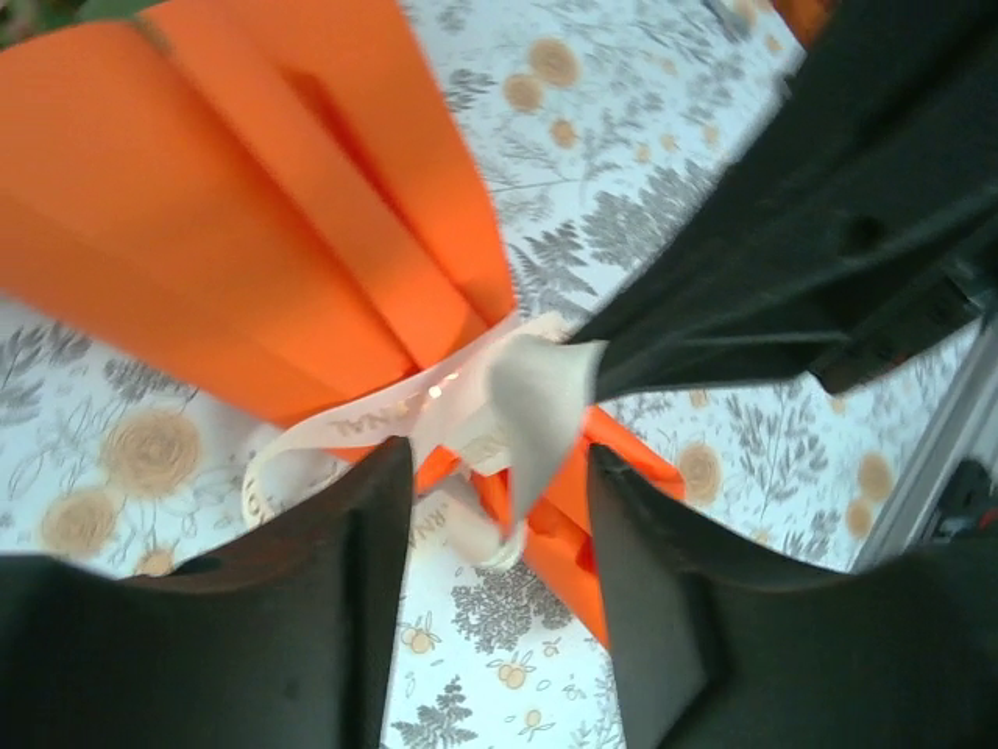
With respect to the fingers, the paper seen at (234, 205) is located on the left.
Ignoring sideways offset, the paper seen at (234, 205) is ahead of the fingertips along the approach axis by 0.11 m.
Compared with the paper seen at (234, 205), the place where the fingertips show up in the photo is lower.
